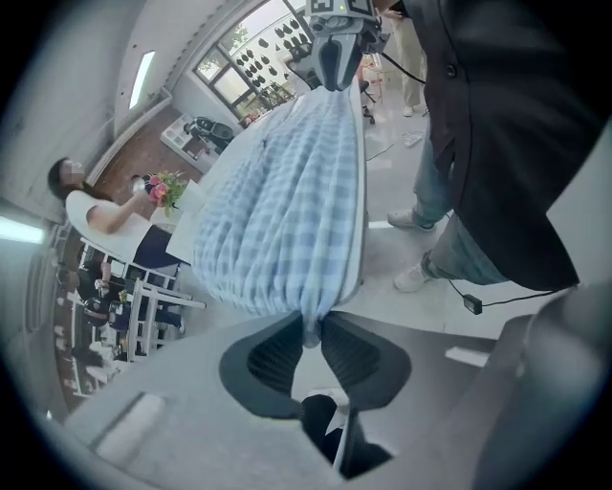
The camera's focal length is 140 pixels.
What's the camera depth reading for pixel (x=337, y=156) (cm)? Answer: 15.2
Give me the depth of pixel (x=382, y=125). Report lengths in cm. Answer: 126.6
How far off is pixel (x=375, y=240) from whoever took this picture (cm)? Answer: 84.3
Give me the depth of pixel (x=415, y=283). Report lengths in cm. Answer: 58.4
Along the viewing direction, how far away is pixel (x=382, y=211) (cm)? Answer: 91.2
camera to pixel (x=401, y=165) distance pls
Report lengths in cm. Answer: 97.9
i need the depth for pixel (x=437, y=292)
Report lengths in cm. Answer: 56.7
